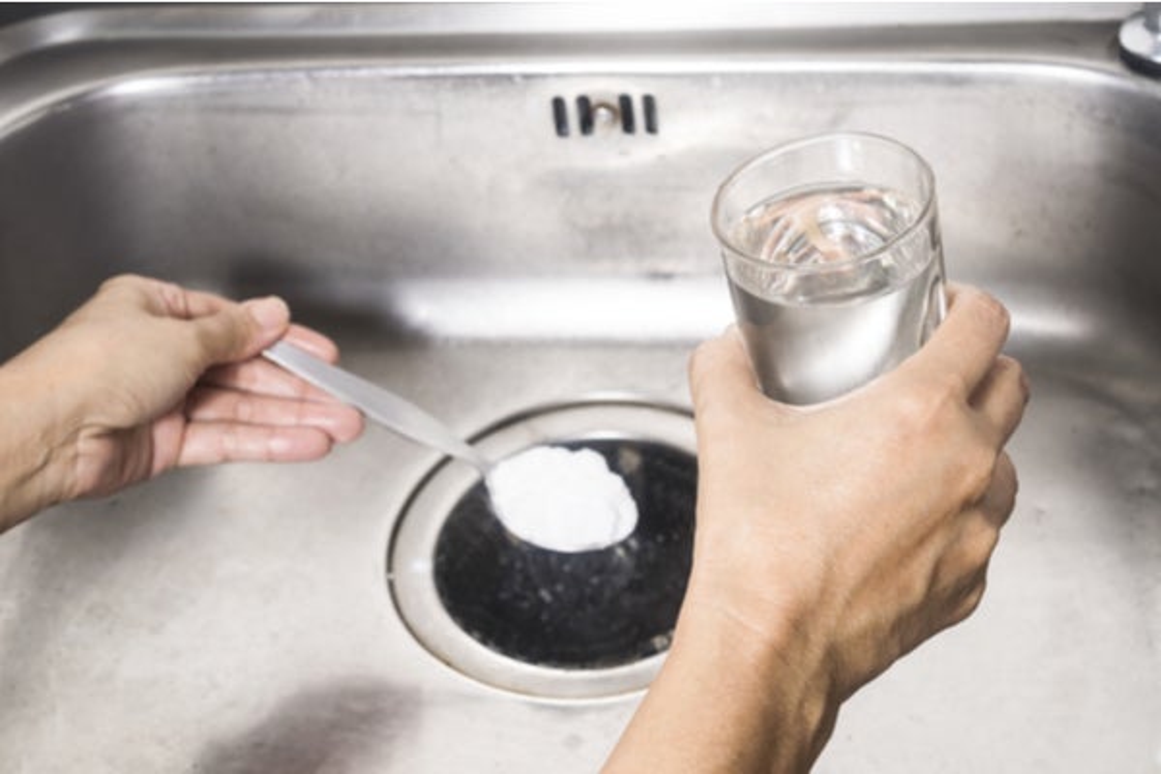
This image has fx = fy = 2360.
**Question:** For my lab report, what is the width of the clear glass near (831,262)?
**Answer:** 7.9cm, roughly.

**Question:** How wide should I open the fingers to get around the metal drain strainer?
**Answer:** 12.0cm

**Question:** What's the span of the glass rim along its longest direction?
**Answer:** around 6.5cm

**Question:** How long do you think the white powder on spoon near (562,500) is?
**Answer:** Estimated 5.8cm.

